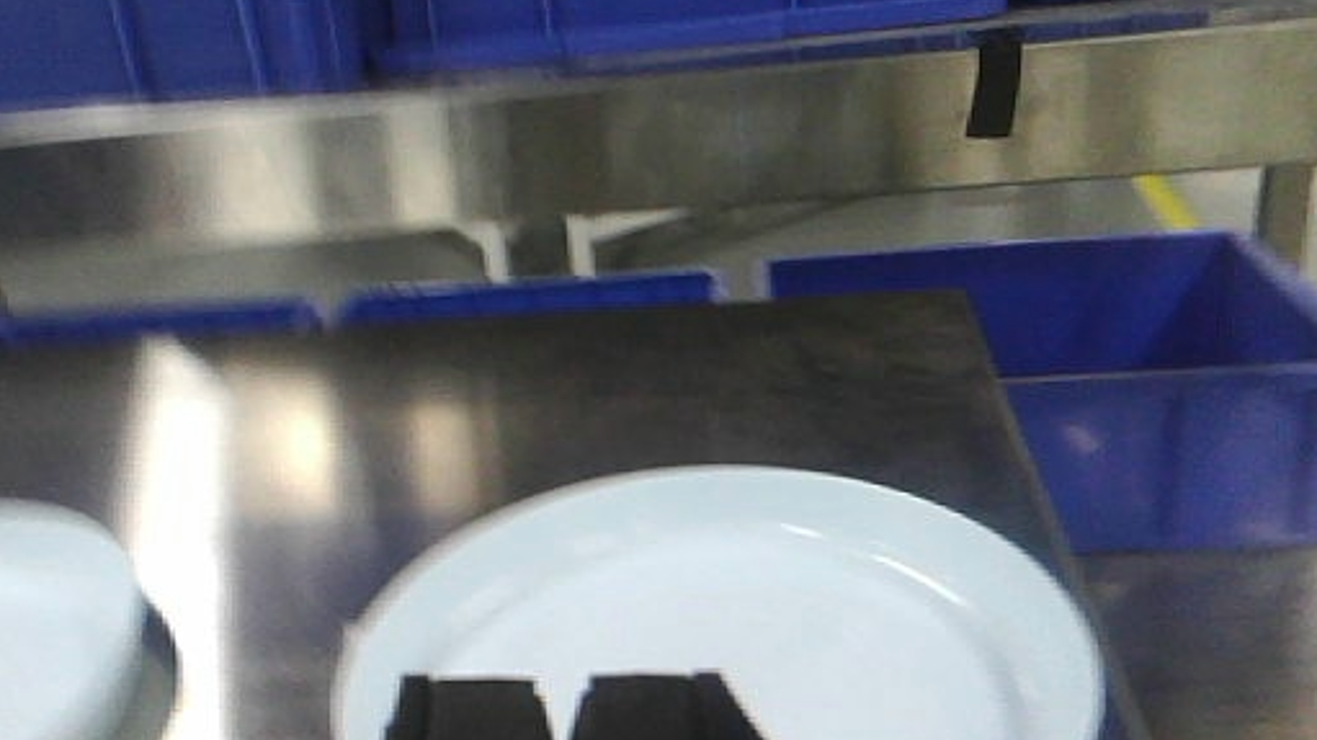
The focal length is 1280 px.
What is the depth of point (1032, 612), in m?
0.324
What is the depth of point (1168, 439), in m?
0.967
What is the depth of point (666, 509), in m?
0.399
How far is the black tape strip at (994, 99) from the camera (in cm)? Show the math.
True size: about 4.5 cm
Edge pixels: (988, 138), (1006, 31)
Apparent size = sqrt((1006 - 988)^2 + (138 - 31)^2) = 109 px
Distance from the camera = focal length * true size / apparent size = 1280 * 4.5 / 109 = 52.8 cm
